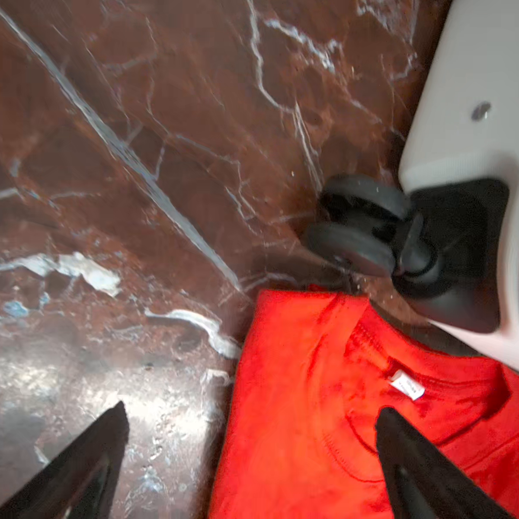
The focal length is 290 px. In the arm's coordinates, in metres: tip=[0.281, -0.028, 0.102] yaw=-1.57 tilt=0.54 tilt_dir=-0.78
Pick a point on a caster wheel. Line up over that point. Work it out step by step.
Caster wheel: at (345, 245)
Going straight down, the gripper lands at: (187, 333)
Error right in the picture ≈ 0.076 m
Error up in the picture ≈ 0.052 m
Picture right, in the arm's axes = (cos(yaw), sin(yaw)) = (cos(-1.57), sin(-1.57)) = (0.001, -1.000)
Picture up, in the arm's axes = (-sin(yaw), cos(yaw)) = (1.000, 0.001)
Move = error right × picture right + error up × picture up = 0.076 × (0.001, -1.000) + 0.052 × (1.000, 0.001) = (0.052, -0.076) m
New position = tip + move = (0.281, -0.028) + (0.052, -0.076) = (0.333, -0.104) m
Distance to move = √(0.052² + (-0.076)²) = 0.092 m
Lined up to begin with (within 0.02 m)? 0.092 ≥ 0.02, so no
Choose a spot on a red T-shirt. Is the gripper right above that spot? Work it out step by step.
Red T-shirt: at (325, 352)
Going straight down, the gripper lands at: (187, 333)
Error right in the picture ≈ 0.085 m
Error up in the picture ≈ -0.015 m
Picture right, in the arm's axes = (cos(yaw), sin(yaw)) = (cos(-1.57), sin(-1.57)) = (0.001, -1.000)
Picture up, in the arm's axes = (-sin(yaw), cos(yaw)) = (1.000, 0.001)
Move = error right × picture right + error up × picture up = 0.085 × (0.001, -1.000) + (-0.015) × (1.000, 0.001) = (-0.015, -0.085) m
New position = tip + move = (0.281, -0.028) + (-0.015, -0.085) = (0.266, -0.113) m
Distance to move = √((-0.015)² + (-0.085)²) = 0.086 m
Lined up (within 0.02 m)? 0.086 ≥ 0.02, so no
